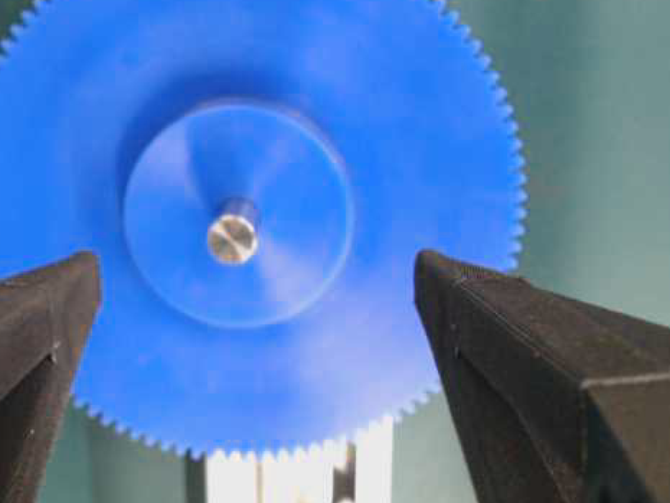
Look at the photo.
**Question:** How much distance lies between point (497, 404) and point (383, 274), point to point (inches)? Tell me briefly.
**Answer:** Just about 4.2 inches.

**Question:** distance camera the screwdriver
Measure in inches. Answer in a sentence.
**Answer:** I don't see a screwdriver.

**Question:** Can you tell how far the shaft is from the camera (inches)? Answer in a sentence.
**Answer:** The camera is 8.5 inches from the shaft.

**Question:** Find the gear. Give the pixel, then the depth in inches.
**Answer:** (244, 104), 8.7 inches

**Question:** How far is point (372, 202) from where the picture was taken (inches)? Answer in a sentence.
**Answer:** I'd say 9.3 inches.

